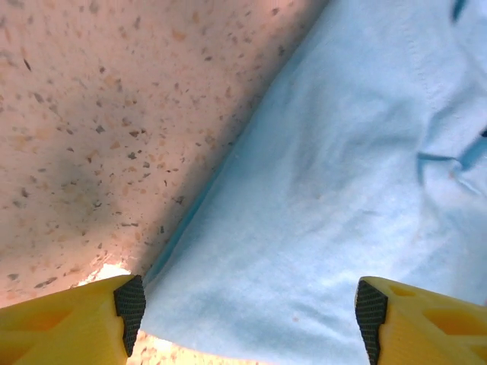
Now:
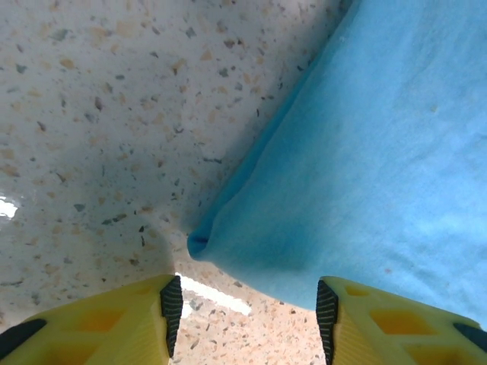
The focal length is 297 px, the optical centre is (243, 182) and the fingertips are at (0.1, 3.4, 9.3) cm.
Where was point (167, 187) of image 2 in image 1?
[91, 250]
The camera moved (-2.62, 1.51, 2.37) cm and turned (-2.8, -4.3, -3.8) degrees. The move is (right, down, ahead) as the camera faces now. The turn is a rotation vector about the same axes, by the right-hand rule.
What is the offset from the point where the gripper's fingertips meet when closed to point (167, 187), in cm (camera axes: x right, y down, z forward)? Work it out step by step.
Same point in image 1: (91, 250)
Lens distortion: small
Corrected for the turn = (91, 250) rotated by (2.8, 4.3, 3.8) degrees = (116, 224)
Disparity in x = 116 - 167 = -51 px
Pixels from centre = 116 - 243 = -127 px
Depth = (focal length * move right - pixels from centre * move ahead) / disparity = (297 * (-2.62) - (-127) * 2.37) / (-51) = (-778.14 - (-300.99)) / (-51) = -477.15 / (-51) = 9.4 cm
Right of the camera = (x - centre x) * depth / focal length = (167 - 243) * 9.4 / 297 = -2.4 cm
Down from the camera = (y - centre y) * depth / focal length = (187 - 182) * 9.4 / 297 = 0.2 cm
Offset = (right, down, depth) - fingertips = (-2.4, 0.2, 9.4) - (0.1, 3.4, 9.3) = (-2.5, -3.2, 0.1) cm
Between the fingers? no
